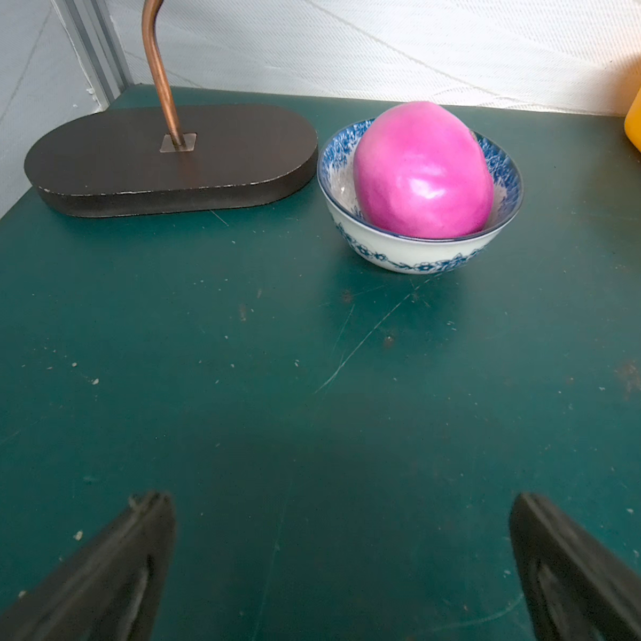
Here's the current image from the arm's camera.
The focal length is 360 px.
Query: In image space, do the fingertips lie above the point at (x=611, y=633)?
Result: yes
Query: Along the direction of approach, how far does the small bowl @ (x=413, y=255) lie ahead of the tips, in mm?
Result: 112
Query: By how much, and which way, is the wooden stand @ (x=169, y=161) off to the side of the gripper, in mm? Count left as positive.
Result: 129
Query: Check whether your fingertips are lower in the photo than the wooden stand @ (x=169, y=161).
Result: yes
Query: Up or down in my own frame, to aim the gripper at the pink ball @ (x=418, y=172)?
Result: up
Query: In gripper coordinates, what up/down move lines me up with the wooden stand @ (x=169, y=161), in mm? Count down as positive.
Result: -60
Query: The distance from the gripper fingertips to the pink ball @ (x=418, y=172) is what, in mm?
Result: 142
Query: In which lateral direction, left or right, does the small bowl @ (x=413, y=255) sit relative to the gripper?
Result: right
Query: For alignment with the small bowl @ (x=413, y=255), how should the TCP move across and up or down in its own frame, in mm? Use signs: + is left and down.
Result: -35, -29
